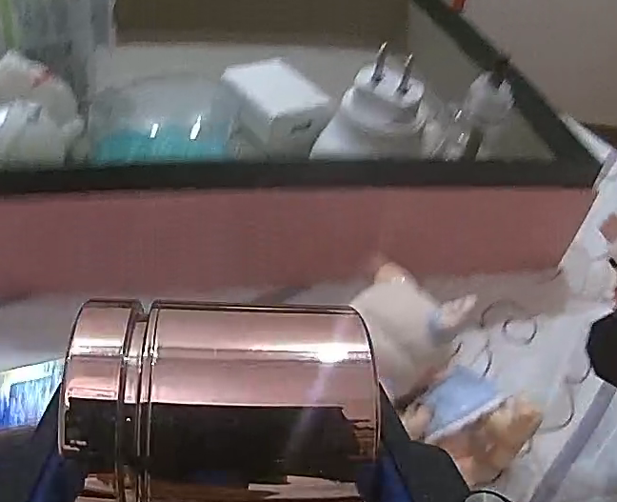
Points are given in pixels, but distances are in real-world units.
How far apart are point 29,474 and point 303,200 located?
0.447 feet

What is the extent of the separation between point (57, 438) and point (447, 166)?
6.29 inches

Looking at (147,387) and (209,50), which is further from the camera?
(209,50)

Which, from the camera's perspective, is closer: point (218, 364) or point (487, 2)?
point (218, 364)

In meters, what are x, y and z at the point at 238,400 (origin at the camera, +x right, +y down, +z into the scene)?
(-0.011, 0.023, 0.089)

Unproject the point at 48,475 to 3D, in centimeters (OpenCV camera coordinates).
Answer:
(-3.8, 3.5, 7.8)

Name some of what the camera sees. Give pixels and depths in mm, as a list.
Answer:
- copper canister [221,412]: 88 mm

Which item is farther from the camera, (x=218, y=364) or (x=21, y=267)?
(x=21, y=267)

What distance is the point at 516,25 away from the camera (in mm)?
1532

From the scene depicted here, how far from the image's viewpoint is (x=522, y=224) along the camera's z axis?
0.760 feet

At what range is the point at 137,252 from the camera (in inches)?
7.64

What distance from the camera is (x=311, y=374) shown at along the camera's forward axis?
9.4cm

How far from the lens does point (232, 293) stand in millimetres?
216

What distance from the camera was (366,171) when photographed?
0.642 ft

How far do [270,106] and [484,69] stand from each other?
0.126m

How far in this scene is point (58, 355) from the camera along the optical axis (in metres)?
0.178

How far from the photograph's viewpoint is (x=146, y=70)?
1.049 ft

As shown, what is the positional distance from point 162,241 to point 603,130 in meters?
2.069
